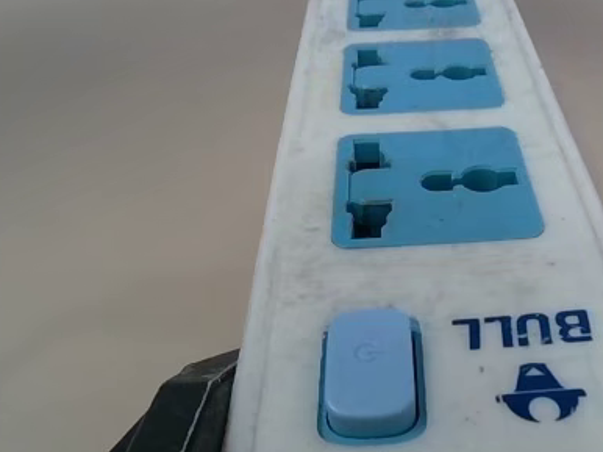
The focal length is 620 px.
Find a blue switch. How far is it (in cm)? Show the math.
Location: (367, 383)
Edges: (324, 373), (414, 373)
Span in the image = 414 - 324 = 90 px
Actual span: about 1.1 cm
Distance from the camera = focal length * actual span / span in the image = 620 * 1.1 / 90 = 7.6 cm
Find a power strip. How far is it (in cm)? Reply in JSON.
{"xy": [461, 430], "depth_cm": 7.0}
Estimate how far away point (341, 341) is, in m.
0.075
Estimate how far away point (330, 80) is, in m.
0.134
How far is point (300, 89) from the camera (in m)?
0.133
